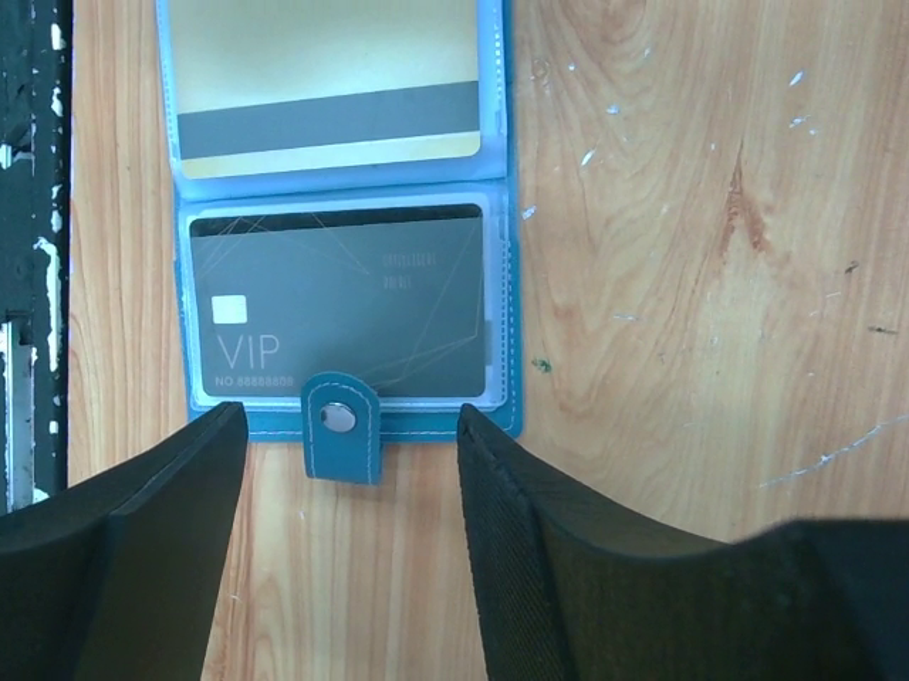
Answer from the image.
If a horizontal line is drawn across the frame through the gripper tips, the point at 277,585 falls below it.
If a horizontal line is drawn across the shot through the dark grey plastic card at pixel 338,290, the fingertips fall below it.
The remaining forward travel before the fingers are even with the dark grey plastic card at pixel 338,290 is 42 mm.
